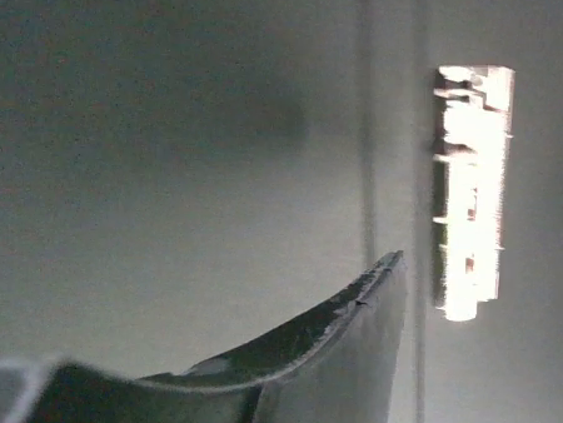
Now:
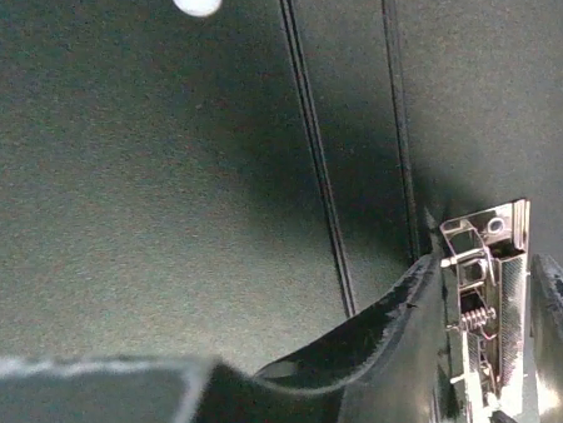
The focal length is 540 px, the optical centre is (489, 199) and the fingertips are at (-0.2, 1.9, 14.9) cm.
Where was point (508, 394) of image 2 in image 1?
[486, 279]
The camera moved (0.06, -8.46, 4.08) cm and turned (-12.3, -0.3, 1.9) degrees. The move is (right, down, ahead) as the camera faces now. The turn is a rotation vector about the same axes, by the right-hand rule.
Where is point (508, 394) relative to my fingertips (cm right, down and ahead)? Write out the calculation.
Match in image 1: (486, 279)
Lens distortion: small
Corrected for the turn = (486, 279) rotated by (12.3, 0.3, -1.9) degrees = (490, 162)
Shift in y = 162 − 394 = -232 px
Pixels from centre = 162 − 199 = -37 px
Depth = (focal length × move down − pixels from centre × move ahead) / shift = (540 × (-8.46) − (-37) × 4.08) / (-232) = (-4568.4 − (-150.96)) / (-232) = -4417.44 / (-232) = 19.0 cm
Right of the camera = (x − centre x) × depth / focal length = (508 − 489) × 19.0 / 540 = 0.7 cm
Down from the camera = (y − centre y) × depth / focal length = (394 − 199) × 19.0 / 540 = 6.9 cm
From the fingertips = (right, down, depth) − fingertips = (0.7, 6.9, 19.0) − (-0.2, 1.9, 14.9) = (0.9, 5.0, 4.1) cm
If I closed now, would that point be between the fingertips? no
